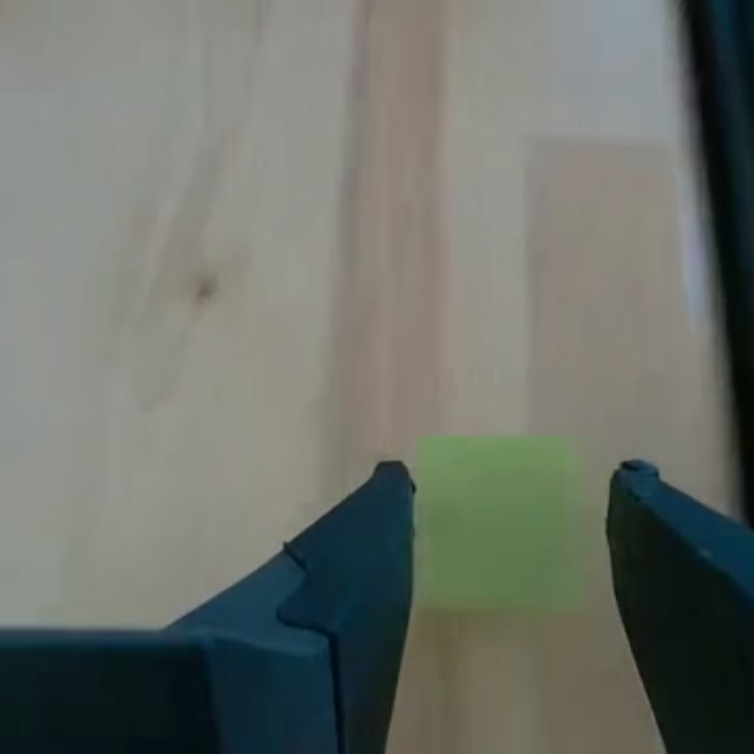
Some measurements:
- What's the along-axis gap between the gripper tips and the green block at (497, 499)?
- 11 mm
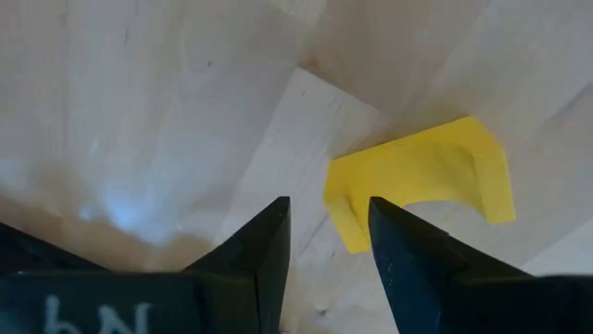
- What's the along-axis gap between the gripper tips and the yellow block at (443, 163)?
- 11 mm
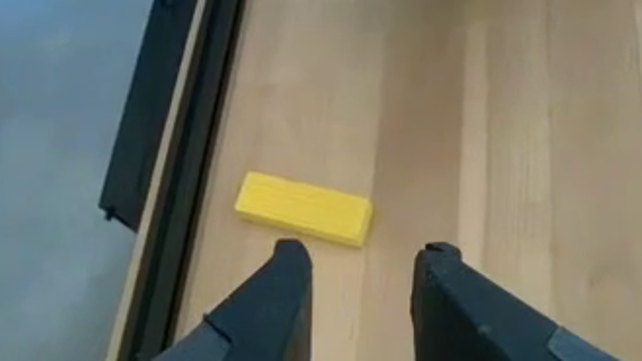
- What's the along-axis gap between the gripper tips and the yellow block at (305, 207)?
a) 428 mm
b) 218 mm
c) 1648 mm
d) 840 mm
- b
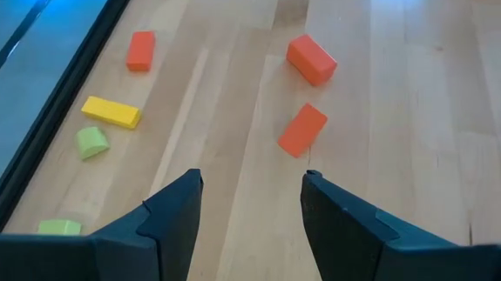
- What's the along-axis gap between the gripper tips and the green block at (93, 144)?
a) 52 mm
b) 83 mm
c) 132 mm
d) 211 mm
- d
